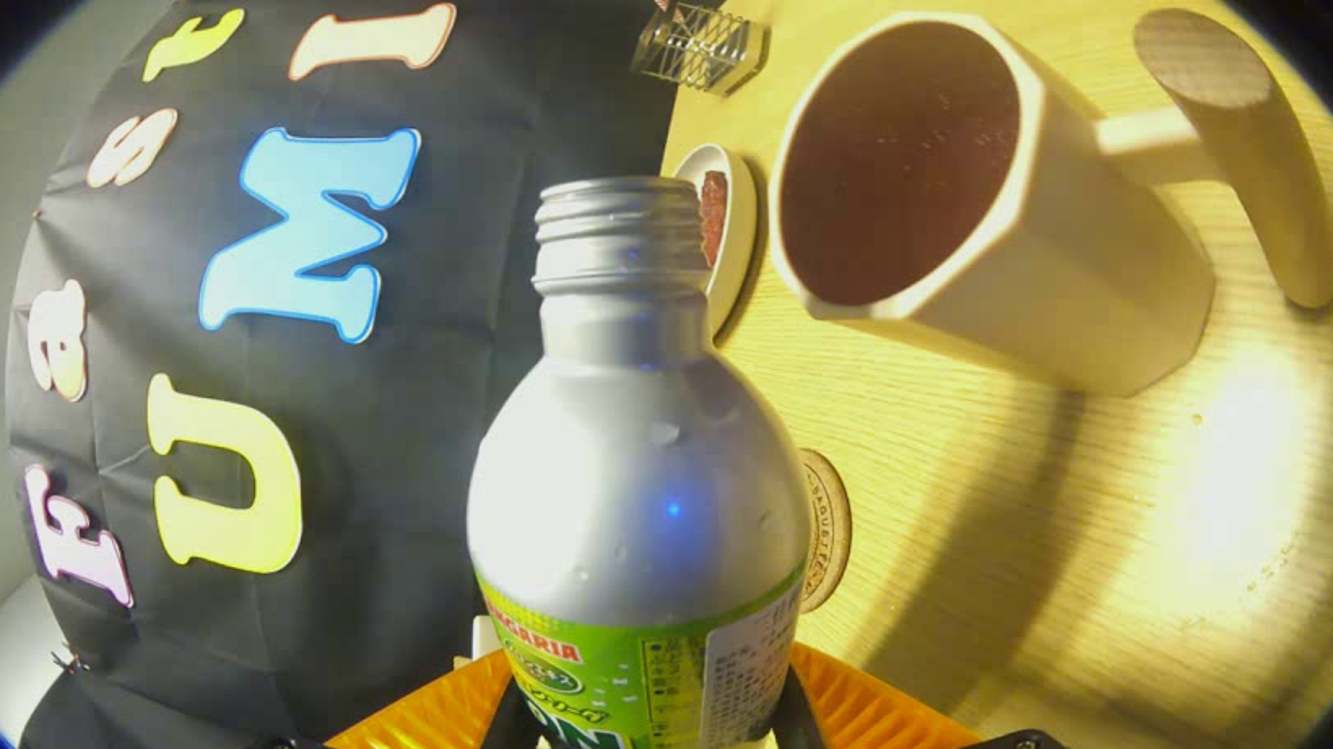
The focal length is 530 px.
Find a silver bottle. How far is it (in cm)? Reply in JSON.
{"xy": [641, 514], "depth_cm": 7.5}
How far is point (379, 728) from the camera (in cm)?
8.7
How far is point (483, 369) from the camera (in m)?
0.628
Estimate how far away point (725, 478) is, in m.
0.078
